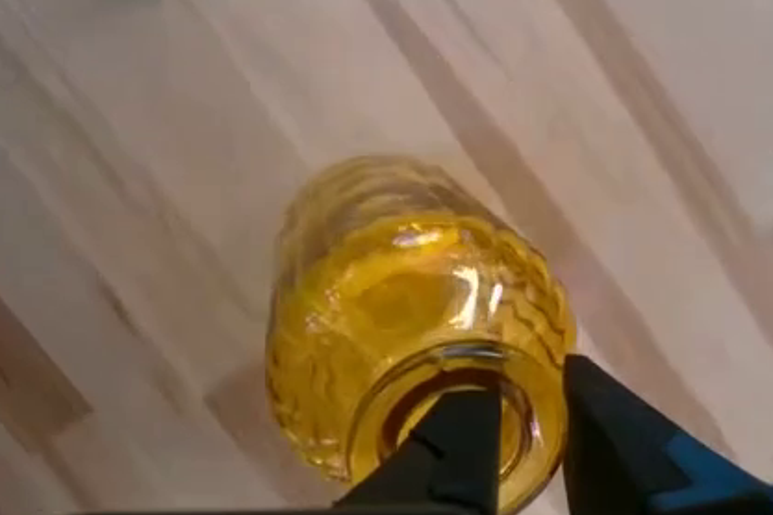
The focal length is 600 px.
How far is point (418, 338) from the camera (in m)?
0.094
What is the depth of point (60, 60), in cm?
18.5
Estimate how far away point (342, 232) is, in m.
0.113
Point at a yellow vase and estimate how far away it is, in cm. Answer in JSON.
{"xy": [423, 310], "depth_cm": 9.7}
